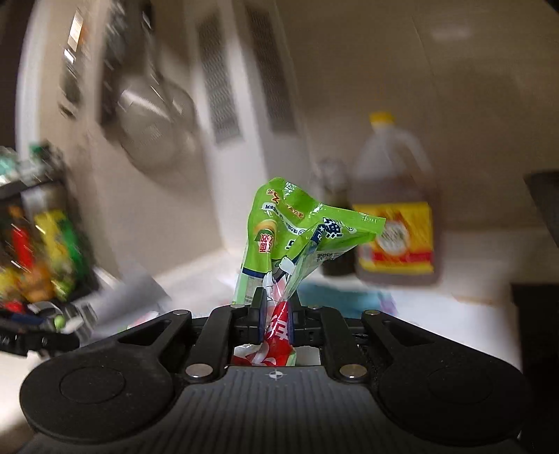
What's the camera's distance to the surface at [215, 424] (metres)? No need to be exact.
about 0.04 metres

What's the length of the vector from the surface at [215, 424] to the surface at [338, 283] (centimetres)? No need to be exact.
about 38 centimetres

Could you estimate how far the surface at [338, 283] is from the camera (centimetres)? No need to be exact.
about 41 centimetres

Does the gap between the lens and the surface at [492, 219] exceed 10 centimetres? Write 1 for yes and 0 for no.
1

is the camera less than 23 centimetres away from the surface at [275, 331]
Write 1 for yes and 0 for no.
1

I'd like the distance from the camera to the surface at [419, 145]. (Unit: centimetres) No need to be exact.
about 32 centimetres

